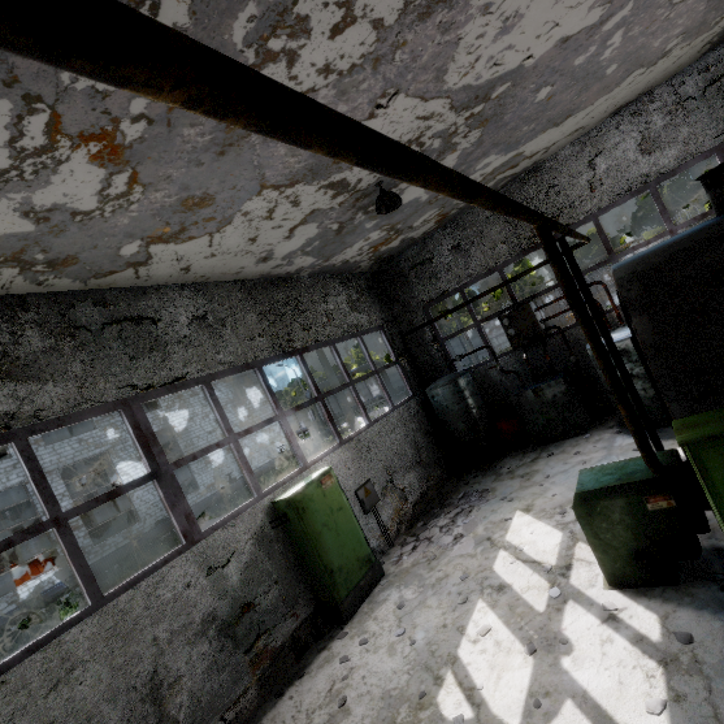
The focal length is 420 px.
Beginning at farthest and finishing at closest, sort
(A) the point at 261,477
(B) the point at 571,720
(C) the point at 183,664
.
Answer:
1. (A) the point at 261,477
2. (C) the point at 183,664
3. (B) the point at 571,720

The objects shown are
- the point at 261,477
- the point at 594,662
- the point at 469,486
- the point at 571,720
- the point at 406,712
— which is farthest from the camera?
the point at 261,477

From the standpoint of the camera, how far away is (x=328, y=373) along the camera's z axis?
18967mm

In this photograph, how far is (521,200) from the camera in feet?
36.6

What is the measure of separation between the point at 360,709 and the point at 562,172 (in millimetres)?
11853

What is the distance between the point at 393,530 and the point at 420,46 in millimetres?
9115

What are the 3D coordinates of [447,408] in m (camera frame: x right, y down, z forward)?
(2.54, 1.39, 12.03)

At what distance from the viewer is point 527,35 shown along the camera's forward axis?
543cm

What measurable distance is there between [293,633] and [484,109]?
926cm

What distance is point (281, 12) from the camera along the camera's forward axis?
3672 mm

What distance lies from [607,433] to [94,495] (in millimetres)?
47209

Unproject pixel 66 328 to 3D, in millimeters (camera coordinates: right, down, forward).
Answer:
(-4279, -477, 6307)

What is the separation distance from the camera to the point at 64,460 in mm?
25941

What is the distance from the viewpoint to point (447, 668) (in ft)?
16.8

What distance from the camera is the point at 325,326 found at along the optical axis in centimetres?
1088

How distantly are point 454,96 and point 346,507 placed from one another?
7323 mm

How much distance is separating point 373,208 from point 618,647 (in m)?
8.10

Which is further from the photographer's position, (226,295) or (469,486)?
(469,486)

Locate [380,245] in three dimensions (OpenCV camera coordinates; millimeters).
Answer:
(527, -3165, 11430)

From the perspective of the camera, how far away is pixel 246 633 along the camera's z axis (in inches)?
253

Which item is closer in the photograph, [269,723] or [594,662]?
[594,662]

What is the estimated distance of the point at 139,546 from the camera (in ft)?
75.5

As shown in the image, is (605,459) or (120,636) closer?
(120,636)
